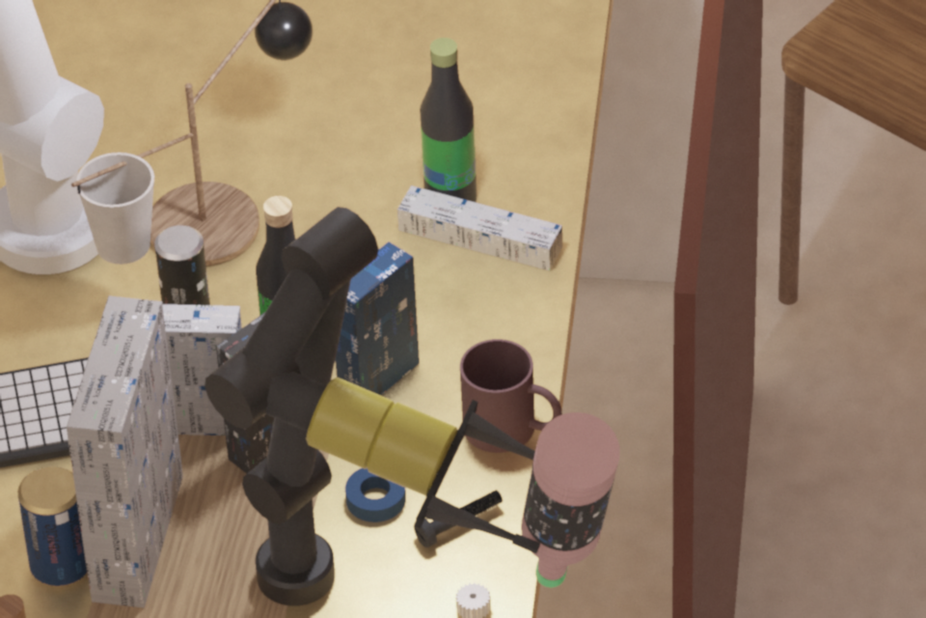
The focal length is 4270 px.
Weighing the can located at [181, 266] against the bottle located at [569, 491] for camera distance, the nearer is the bottle.
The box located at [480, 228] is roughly 5 cm across.
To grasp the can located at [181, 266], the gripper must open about 5 cm.
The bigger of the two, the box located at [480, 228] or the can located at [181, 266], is the box.
